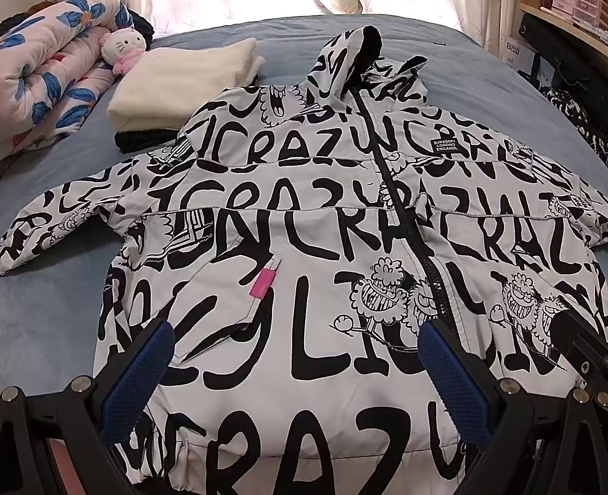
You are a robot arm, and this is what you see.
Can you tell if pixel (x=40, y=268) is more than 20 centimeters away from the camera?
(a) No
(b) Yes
(b) Yes
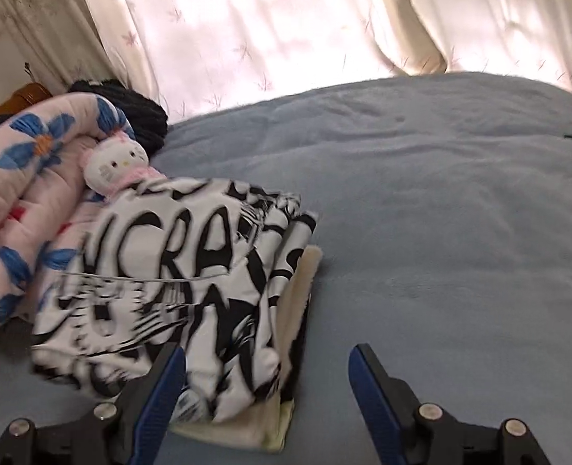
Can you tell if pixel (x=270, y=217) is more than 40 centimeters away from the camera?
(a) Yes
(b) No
(b) No
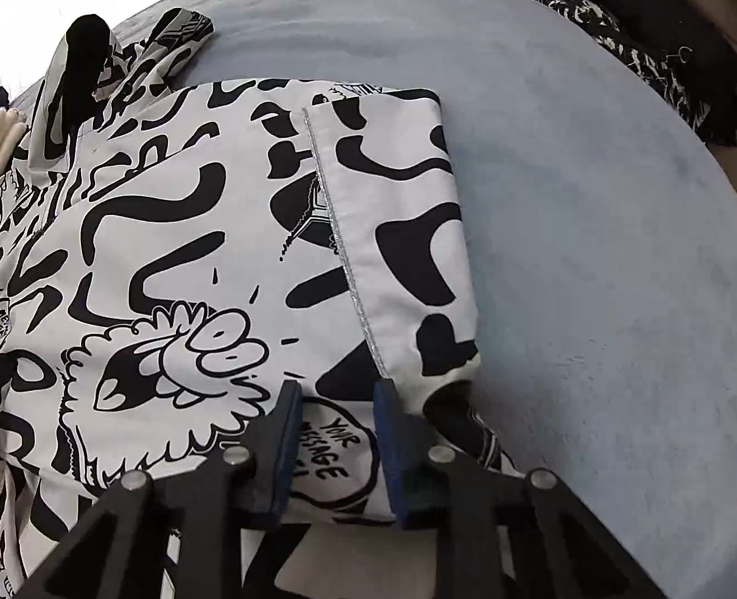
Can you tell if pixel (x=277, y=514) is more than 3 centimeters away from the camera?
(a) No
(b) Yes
(b) Yes
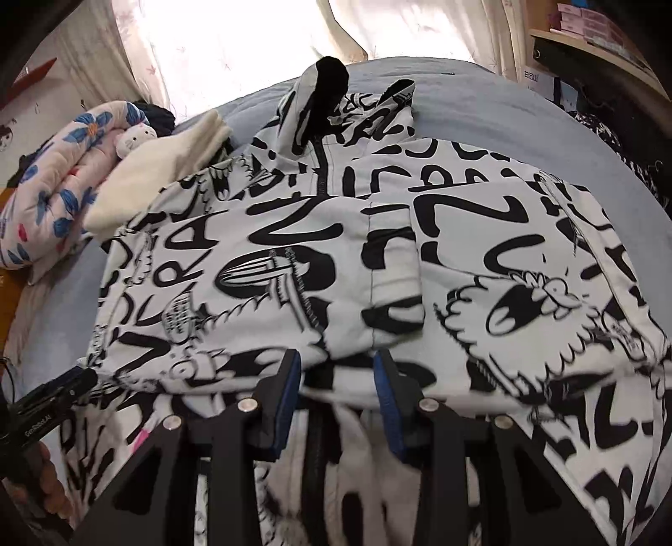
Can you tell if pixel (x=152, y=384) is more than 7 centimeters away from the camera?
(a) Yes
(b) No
(a) Yes
